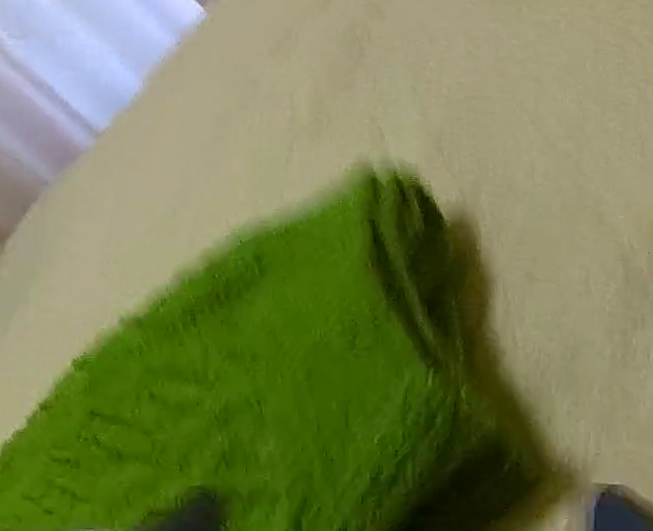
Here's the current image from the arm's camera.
**please estimate depth for the surface at (17, 41)**
71.7 inches

**distance camera the surface at (447, 413)**
6.9 inches

**what is distance of the surface at (493, 462) to the camera**
6.8 inches

**camera to the surface at (454, 526) distance pls**
6.8 inches

**what is distance between the surface at (447, 413) and the surface at (17, 41)**
77.6 inches

**Using depth, how far is the surface at (493, 462) from the surface at (454, 526)?**
0.7 inches

